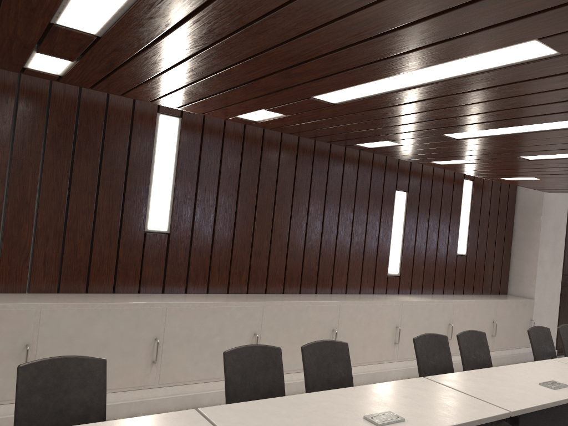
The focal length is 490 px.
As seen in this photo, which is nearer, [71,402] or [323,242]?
[71,402]

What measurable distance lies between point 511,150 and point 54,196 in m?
3.84

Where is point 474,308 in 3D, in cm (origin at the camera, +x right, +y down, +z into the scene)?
(248, 124, 639)

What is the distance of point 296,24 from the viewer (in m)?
2.04

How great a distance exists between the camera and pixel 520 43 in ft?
6.64

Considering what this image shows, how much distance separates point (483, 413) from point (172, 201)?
3049mm

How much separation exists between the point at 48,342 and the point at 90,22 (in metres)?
2.36

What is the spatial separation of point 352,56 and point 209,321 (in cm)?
273

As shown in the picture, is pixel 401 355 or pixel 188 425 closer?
pixel 188 425

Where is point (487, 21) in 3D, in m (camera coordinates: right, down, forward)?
(0.76, -0.71, 1.84)

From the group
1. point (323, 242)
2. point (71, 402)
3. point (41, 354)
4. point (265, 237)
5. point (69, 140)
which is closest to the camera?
point (71, 402)

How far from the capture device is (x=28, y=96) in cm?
378

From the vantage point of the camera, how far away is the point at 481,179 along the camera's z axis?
705 centimetres

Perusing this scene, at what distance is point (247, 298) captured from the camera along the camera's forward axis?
4.68 meters

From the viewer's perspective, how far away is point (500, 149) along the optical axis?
4261 millimetres

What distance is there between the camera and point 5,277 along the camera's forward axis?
374 cm

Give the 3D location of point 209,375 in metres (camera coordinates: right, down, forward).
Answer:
(-0.64, 1.41, 4.28)

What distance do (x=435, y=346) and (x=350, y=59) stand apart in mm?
2279

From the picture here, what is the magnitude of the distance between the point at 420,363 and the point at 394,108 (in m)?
1.78

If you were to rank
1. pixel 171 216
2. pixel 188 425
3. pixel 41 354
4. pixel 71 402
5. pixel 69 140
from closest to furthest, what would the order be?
pixel 188 425 < pixel 71 402 < pixel 41 354 < pixel 69 140 < pixel 171 216

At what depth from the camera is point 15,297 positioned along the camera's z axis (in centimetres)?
363

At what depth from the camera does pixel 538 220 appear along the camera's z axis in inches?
286
